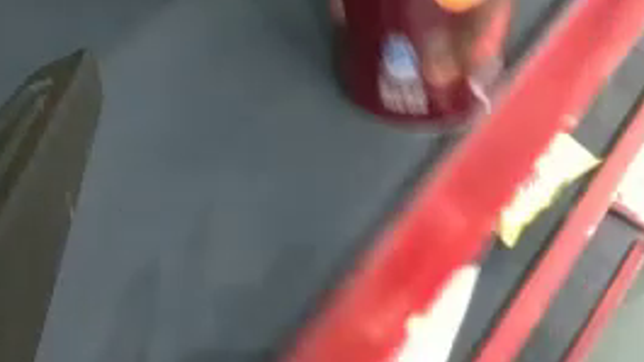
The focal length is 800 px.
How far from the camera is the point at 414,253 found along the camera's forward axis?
0.284m

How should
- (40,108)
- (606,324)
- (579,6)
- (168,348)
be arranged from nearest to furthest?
(40,108) < (168,348) < (579,6) < (606,324)

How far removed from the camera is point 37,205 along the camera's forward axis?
10.2 centimetres

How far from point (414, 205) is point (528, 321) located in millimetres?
482

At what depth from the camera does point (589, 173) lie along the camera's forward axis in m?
0.761

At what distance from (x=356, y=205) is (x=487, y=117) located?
2.45 inches

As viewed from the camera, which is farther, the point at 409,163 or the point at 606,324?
the point at 606,324

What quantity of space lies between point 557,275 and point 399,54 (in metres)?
0.525

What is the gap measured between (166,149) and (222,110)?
0.026 meters

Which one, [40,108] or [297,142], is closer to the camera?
[40,108]

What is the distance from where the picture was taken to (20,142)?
4.04 inches

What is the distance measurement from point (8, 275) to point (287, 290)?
0.594 feet

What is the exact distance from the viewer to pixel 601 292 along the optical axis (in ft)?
3.840

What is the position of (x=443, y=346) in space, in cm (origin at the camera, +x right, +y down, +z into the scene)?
(10.3, 13.8, 67.8)

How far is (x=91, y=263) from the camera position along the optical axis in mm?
285

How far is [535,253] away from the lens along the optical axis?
728 mm

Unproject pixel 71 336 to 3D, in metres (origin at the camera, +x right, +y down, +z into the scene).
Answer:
(-0.082, 0.051, 0.271)

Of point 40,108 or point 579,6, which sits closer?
point 40,108

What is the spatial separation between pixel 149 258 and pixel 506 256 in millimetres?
497

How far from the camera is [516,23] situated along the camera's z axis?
1.055ft

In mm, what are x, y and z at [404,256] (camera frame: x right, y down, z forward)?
(29, 26, 281)

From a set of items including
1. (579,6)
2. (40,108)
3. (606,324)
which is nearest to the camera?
(40,108)

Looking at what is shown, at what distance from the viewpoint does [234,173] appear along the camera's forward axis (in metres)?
0.299
